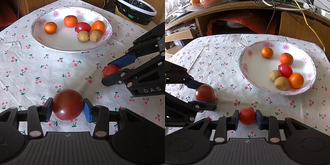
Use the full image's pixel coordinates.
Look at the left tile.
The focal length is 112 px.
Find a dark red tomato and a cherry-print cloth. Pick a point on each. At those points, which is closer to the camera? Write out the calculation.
Dark red tomato: pixel (68, 104), depth ≈ 12.5 cm
Cherry-print cloth: pixel (7, 75), depth ≈ 19.4 cm
Depths: 12.5 < 19.4
Closer to the camera: dark red tomato
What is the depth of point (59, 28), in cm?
26.2
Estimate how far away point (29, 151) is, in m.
0.04
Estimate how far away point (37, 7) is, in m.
0.34
